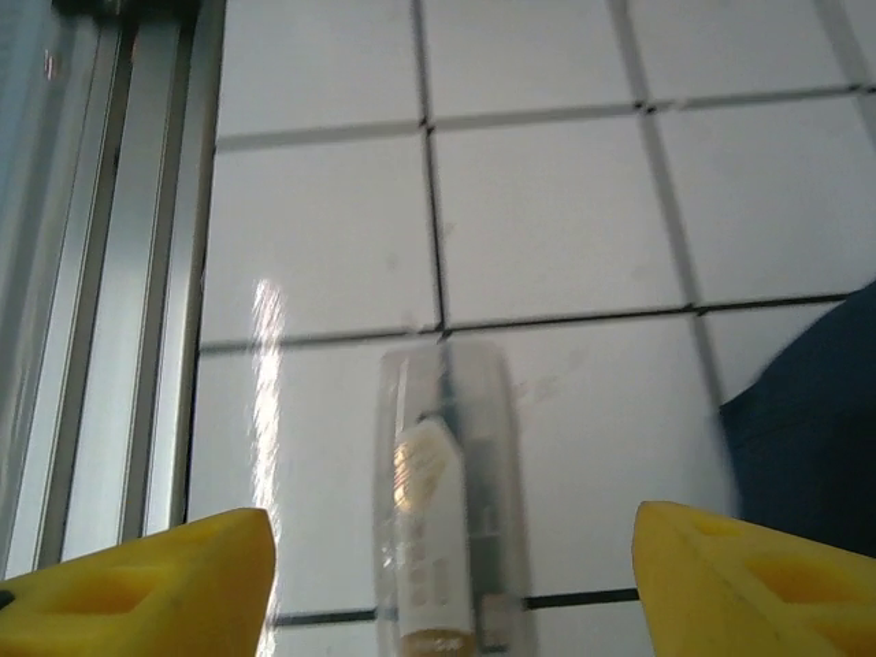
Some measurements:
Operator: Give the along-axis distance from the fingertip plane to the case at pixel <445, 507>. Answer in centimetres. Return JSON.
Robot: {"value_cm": 6.7}
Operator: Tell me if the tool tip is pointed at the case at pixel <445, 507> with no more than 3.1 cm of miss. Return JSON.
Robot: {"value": false}
